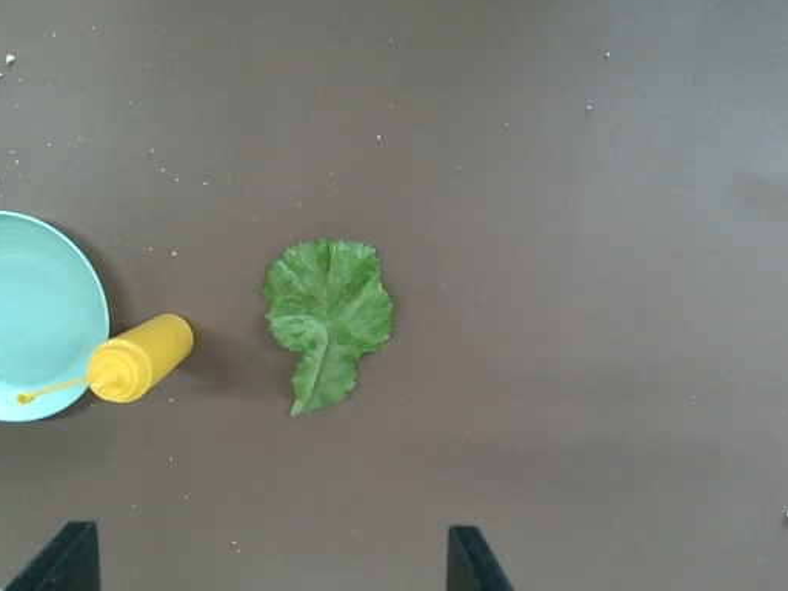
Operator: After the gripper moves 50 cm in its pointing direction, are the fingertips short of the point level with the bottle? Yes or no?
Robot: no
Operator: I need the leaf lined up with the gripper without moving the gripper. Should I move it left or right, as it appears in the image?
Robot: left
Operator: In the camera view, which way is the bottle from the leaf: left or right?
Robot: left
